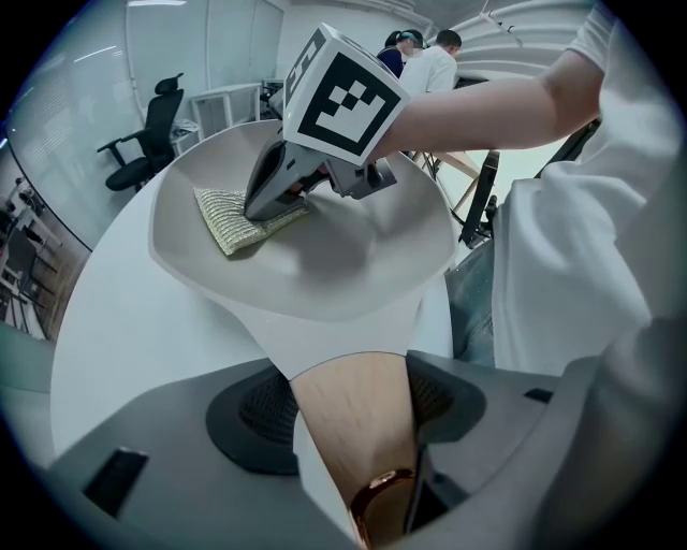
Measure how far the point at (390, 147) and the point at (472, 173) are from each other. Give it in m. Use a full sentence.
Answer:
The straight-line distance between the point at (390, 147) and the point at (472, 173) is 1.291m.
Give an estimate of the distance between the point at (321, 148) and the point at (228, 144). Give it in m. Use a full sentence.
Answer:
A string stretched from the point at (321, 148) to the point at (228, 144) would measure 0.184m.
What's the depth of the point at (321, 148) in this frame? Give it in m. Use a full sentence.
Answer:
In camera coordinates, the point at (321, 148) has a depth of 0.095m.
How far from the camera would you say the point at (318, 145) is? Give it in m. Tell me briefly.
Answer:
Measured from the camera, the point at (318, 145) is 0.092m away.
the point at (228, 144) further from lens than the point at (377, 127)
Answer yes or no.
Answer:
yes
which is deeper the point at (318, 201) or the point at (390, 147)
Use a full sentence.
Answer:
Of the two, the point at (318, 201) and the point at (390, 147), the farther is the point at (318, 201).
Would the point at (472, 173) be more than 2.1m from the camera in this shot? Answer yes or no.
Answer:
no
